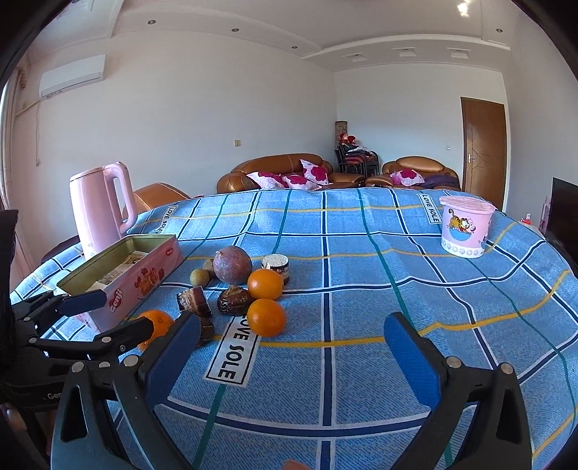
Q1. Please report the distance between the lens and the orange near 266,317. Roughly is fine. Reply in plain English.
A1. The orange near 266,317 sits about 0.2 m away.

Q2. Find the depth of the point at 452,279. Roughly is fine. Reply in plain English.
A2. Roughly 0.2 m from the viewpoint.

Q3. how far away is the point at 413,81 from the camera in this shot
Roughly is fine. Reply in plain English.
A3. Looks like 2.8 m.

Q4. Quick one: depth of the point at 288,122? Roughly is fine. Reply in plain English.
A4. The camera is 3.2 m from the point at 288,122.

